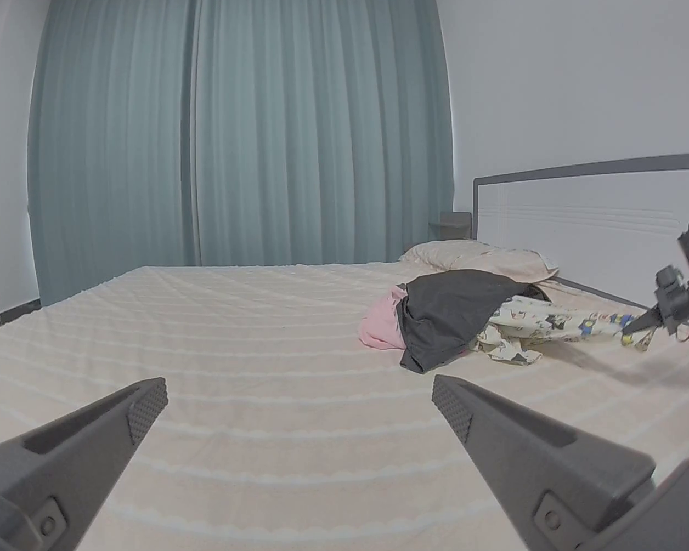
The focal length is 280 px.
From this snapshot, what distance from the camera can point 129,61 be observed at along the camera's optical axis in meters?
1.284

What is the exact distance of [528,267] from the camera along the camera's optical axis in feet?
3.421

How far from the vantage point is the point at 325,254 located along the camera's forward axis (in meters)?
1.799

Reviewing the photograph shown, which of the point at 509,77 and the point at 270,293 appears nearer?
the point at 270,293

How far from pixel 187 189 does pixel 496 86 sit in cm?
190.7

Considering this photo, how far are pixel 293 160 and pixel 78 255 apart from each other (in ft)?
5.775

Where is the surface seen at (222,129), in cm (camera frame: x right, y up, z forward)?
(-74.9, 91.2, 152.5)

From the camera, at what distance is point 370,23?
4.905ft

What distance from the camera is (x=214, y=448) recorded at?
1.088ft

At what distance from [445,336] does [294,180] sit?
1.394 meters

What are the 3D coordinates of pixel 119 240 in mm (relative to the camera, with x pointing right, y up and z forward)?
(-1536, 206, 1574)

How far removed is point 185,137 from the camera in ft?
4.937

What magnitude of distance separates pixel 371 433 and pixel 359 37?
2110 mm

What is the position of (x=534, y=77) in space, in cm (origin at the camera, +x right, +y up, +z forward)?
(87.1, 82.2, 96.3)

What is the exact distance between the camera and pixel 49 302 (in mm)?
1581

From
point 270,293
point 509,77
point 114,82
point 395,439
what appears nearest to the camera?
point 395,439

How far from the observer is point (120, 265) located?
5.283 ft

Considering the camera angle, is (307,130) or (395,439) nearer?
(395,439)

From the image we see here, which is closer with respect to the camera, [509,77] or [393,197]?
[509,77]

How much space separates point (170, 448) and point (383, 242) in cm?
166.3

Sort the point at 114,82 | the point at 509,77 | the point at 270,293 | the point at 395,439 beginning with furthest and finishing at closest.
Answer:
the point at 114,82, the point at 509,77, the point at 270,293, the point at 395,439

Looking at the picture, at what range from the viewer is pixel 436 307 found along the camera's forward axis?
2.091ft

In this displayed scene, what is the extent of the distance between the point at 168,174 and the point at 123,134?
1.570ft
